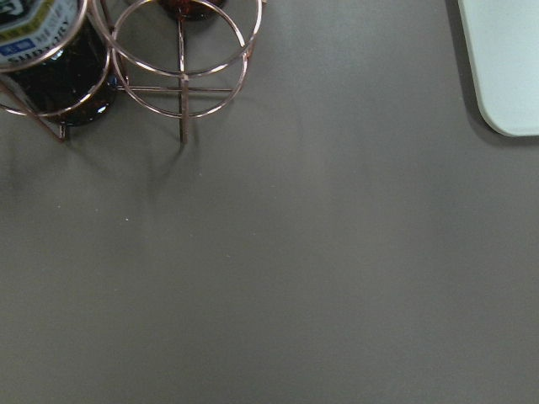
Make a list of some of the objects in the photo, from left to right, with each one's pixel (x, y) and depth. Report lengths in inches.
- dark glass bottle: [66, 77], 8.5 in
- white plastic tray: [502, 36], 15.2 in

